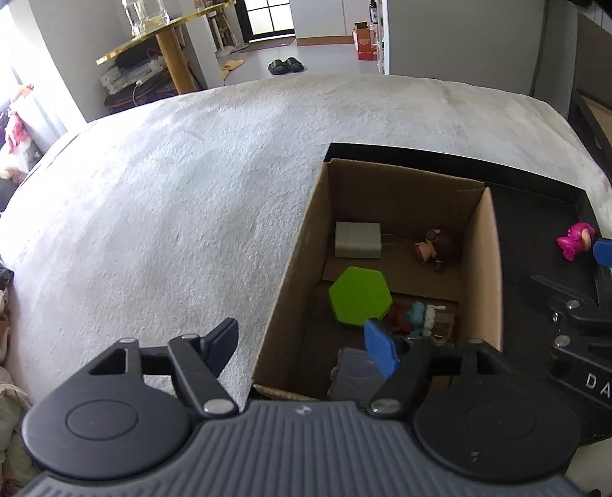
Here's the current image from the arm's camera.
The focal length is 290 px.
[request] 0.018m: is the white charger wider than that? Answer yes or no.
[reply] yes
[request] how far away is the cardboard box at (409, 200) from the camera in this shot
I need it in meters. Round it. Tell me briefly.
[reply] The camera depth at the cardboard box at (409, 200) is 0.24m.
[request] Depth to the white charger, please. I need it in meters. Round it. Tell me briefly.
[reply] From the lens, the white charger is about 0.26m away.
